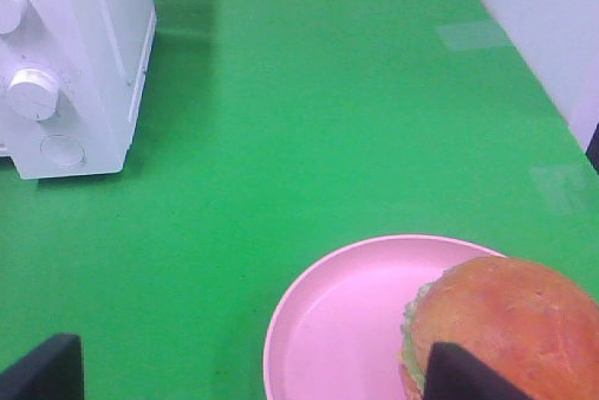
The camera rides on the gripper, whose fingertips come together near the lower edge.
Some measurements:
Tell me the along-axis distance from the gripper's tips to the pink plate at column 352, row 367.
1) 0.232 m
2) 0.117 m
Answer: 1) 0.232 m
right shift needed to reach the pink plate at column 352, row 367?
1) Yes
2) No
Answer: 1) Yes
